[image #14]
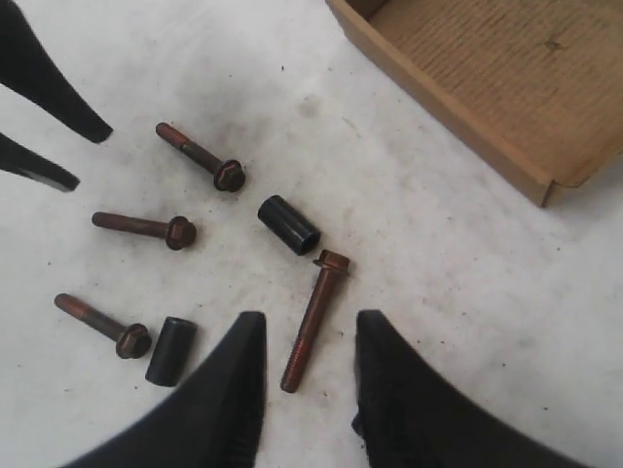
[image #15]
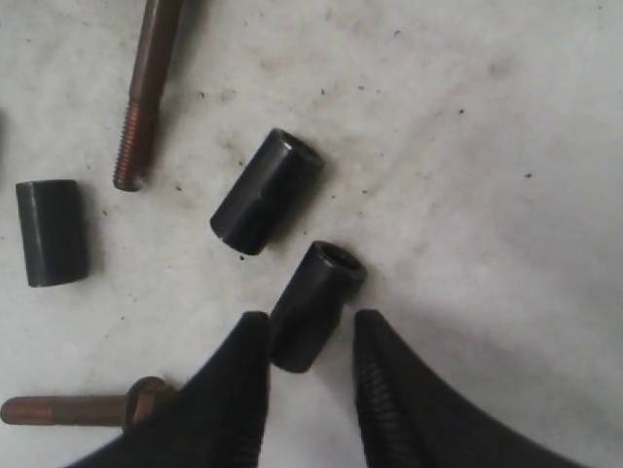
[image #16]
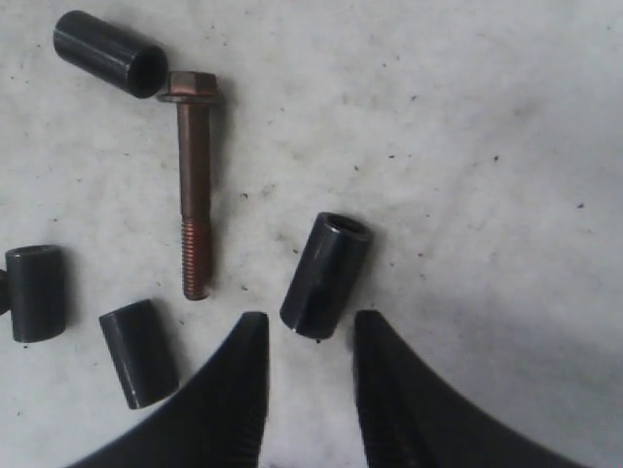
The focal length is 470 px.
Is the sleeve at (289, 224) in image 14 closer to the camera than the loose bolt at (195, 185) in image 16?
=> no
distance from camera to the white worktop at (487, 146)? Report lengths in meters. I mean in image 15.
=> 0.124 m
